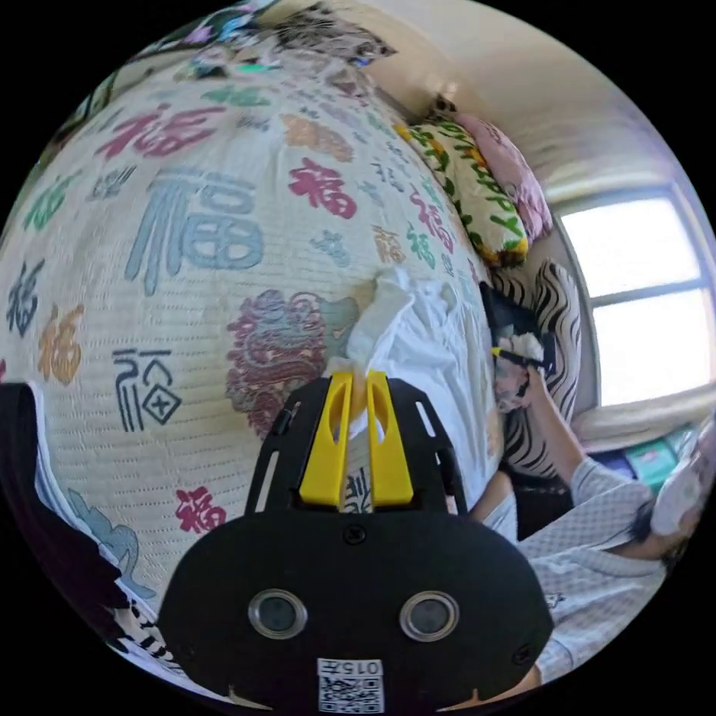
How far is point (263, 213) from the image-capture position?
0.213 m

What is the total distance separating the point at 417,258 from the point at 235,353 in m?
0.395

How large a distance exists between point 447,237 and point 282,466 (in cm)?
74.7

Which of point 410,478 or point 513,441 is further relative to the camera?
point 513,441

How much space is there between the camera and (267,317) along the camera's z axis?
0.203 metres

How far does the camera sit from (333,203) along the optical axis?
0.291 meters

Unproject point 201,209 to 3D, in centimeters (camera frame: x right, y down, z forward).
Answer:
(-16.8, -16.1, 16.0)

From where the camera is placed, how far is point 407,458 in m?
0.070

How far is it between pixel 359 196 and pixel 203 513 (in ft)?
1.668

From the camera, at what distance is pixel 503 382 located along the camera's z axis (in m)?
0.690

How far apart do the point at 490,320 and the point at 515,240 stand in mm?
473

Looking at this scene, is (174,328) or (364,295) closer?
(174,328)

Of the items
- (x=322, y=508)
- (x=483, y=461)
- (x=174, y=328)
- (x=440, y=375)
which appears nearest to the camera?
(x=322, y=508)

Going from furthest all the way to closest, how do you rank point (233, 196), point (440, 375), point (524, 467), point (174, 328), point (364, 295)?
point (524, 467)
point (440, 375)
point (364, 295)
point (233, 196)
point (174, 328)

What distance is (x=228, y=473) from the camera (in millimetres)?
153

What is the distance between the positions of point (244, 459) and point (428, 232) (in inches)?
23.76

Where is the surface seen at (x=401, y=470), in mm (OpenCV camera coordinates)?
(15, 38, 66)

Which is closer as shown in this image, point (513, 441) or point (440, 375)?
point (440, 375)

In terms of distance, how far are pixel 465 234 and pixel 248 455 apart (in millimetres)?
1083

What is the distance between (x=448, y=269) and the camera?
523 mm

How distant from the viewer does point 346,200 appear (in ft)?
1.024

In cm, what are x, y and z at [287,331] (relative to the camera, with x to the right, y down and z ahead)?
(-7.3, -2.8, 21.4)

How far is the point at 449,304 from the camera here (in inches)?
18.68
